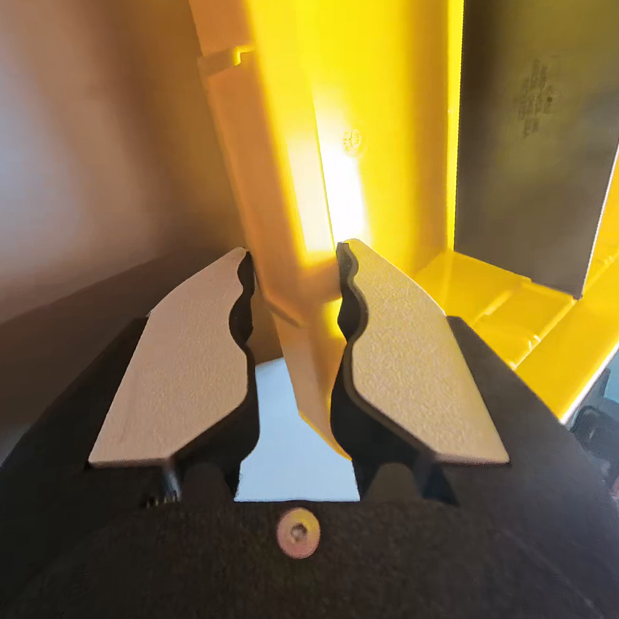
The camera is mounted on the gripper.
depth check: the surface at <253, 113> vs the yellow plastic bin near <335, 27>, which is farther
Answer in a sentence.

I think the yellow plastic bin near <335, 27>.

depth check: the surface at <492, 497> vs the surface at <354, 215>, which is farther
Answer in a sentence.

I think the surface at <354, 215>.

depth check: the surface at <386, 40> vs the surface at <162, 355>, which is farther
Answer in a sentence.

I think the surface at <386, 40>.

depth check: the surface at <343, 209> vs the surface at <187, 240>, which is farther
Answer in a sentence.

I think the surface at <343, 209>.

